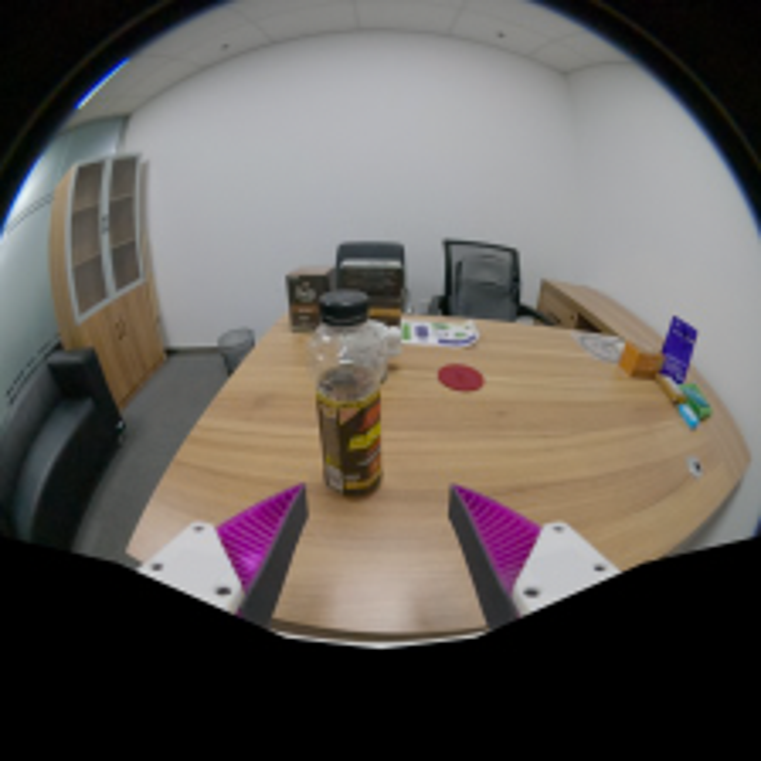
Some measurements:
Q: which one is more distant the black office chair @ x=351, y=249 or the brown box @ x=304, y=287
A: the black office chair
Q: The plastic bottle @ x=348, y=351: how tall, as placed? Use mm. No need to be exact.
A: 224 mm
